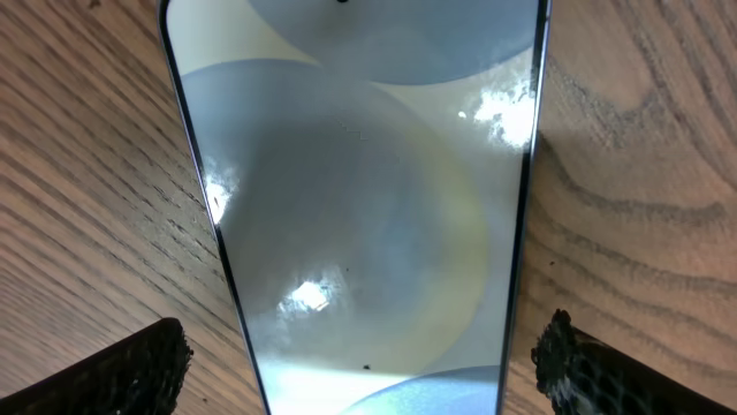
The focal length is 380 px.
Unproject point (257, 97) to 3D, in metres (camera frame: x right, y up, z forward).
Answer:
(-0.024, 0.024, 0.081)

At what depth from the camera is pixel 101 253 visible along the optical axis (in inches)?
4.23

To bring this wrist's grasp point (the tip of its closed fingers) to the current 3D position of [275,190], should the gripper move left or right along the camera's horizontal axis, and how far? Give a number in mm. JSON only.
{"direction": "left", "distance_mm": 22}

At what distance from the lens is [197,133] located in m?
0.087

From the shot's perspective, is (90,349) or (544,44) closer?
(544,44)

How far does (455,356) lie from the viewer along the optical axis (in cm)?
10.5

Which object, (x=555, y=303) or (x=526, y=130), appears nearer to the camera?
(x=526, y=130)

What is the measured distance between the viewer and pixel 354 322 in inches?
4.03

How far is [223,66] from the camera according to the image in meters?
0.080

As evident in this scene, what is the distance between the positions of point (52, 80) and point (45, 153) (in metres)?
0.020

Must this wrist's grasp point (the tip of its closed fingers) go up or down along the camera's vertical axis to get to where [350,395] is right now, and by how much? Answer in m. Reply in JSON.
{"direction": "down", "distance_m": 0.024}

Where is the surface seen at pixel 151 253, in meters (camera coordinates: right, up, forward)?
(-0.062, -0.013, 0.106)

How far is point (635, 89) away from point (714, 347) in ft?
0.278

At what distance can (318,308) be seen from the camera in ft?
0.334

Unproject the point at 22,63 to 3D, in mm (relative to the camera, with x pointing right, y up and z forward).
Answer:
(-80, 33, 86)

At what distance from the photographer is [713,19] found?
0.074 m

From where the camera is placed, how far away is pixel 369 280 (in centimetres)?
9.7

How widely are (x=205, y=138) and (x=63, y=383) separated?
2.10 inches

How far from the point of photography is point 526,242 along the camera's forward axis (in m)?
0.097

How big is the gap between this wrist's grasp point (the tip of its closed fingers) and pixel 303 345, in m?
0.023

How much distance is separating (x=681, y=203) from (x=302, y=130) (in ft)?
0.306

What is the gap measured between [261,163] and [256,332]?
0.051m

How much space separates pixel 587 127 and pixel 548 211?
2.2 centimetres

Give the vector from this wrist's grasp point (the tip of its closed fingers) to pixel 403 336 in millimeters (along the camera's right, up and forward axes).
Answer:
(10, -1, 8)

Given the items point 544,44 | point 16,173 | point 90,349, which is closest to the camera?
point 544,44

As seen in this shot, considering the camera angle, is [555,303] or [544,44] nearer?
[544,44]

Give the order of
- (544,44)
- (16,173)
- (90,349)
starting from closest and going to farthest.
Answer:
(544,44) < (16,173) < (90,349)
